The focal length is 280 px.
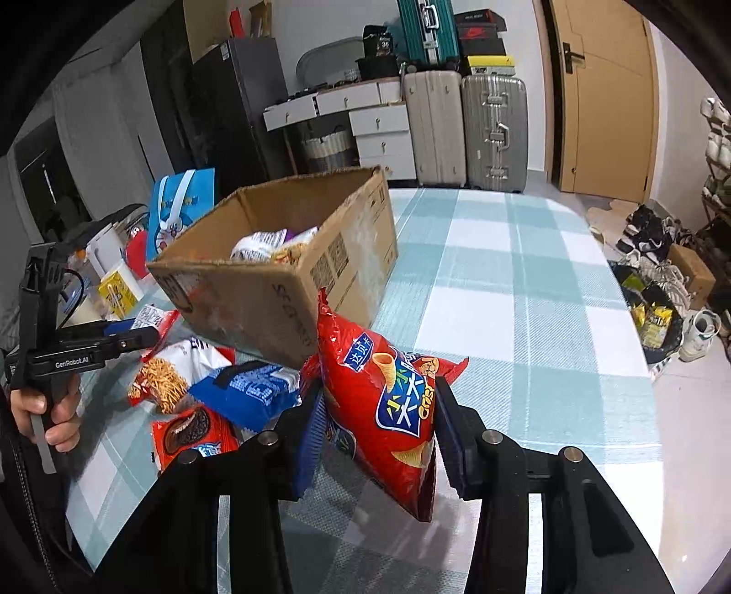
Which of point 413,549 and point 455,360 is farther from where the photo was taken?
point 455,360

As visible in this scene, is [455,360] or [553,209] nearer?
[455,360]

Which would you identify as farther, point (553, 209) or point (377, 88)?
point (377, 88)

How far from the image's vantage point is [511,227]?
357mm

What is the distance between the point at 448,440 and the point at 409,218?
38.7 cm

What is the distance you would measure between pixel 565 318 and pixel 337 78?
92.34 inches

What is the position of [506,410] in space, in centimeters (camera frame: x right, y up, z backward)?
(9.2, -6.8, -18.0)

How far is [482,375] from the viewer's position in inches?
8.09

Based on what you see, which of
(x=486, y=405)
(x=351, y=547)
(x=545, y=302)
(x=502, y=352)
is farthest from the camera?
(x=545, y=302)

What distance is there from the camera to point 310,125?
2029 mm

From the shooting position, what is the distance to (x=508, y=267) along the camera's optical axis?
11.63 inches

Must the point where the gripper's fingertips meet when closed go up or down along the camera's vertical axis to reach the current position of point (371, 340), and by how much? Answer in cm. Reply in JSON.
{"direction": "up", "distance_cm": 2.7}

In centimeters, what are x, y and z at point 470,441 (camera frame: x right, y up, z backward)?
(2.8, -3.8, -7.6)

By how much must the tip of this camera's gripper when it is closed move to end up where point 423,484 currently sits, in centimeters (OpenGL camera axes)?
(1.6, -2.9, 3.5)

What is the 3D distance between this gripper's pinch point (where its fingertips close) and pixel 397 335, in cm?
12.2

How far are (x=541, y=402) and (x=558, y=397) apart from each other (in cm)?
1.7

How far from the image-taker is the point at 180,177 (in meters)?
0.529

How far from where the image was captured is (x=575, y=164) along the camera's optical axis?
1.465 meters

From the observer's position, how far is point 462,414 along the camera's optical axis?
89 mm

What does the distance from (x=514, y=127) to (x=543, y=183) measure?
751mm

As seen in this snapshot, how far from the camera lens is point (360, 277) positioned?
22.0cm

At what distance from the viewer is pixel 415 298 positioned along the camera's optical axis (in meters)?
0.280

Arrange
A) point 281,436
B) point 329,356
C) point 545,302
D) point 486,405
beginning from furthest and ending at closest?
point 545,302, point 486,405, point 329,356, point 281,436

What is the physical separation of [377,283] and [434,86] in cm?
167.2

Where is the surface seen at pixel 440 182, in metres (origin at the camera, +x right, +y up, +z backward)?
(0.409, 0.900, -1.707)

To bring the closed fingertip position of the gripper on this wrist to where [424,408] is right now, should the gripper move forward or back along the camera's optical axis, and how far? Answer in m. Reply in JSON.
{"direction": "back", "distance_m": 0.028}

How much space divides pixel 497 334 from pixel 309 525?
8.30 inches
